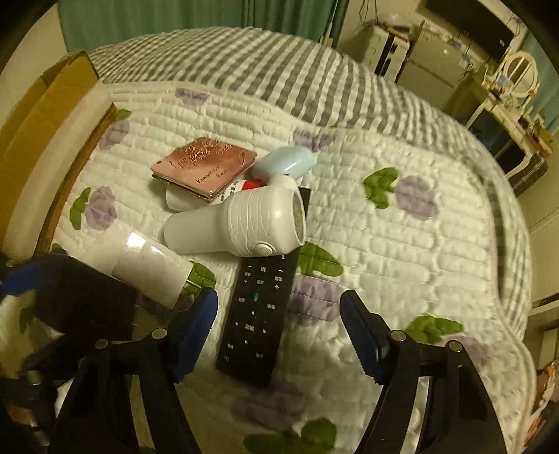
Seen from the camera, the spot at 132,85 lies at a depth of 0.192m.
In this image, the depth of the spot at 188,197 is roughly 0.156m.
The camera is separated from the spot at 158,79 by 0.194m.
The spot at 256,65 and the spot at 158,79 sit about 0.131m from each other.
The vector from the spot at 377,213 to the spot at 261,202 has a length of 0.102m.
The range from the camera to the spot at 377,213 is 0.165m.
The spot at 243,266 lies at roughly 0.154m from the camera.
